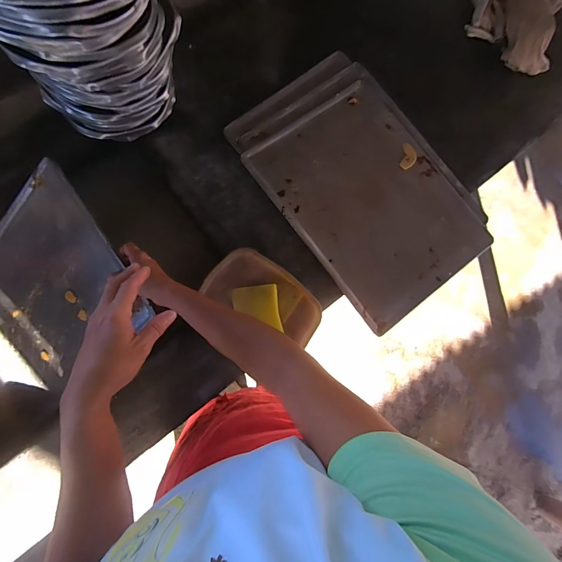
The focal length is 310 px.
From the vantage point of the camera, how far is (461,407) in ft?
4.527

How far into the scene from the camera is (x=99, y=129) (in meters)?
0.547

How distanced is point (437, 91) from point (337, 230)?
0.443m

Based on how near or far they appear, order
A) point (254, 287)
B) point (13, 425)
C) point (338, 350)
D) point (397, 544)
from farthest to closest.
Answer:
point (338, 350) → point (13, 425) → point (254, 287) → point (397, 544)

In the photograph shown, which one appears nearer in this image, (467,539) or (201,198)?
(467,539)

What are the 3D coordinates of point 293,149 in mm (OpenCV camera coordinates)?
(25, -272, 642)

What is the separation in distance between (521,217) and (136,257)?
5.826 feet

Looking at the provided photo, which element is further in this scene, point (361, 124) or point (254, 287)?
point (361, 124)

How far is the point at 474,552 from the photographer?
160 millimetres

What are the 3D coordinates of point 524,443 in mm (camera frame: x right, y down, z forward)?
(1088, 725, 1390)

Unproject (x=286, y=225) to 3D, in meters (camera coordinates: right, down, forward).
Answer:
(0.011, -0.108, 0.611)

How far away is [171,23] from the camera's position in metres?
0.463

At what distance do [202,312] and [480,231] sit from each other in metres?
0.581

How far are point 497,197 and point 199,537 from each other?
6.049ft

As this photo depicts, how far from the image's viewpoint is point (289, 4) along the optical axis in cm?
72.2

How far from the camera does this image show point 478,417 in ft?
4.533

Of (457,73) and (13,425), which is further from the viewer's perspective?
(457,73)

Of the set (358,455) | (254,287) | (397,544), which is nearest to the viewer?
(397,544)

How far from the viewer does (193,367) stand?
23.03 inches

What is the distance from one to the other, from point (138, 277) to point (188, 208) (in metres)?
0.314

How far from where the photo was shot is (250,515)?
0.703 feet

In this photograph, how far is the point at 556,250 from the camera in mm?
1502

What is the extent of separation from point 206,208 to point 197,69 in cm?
31.1
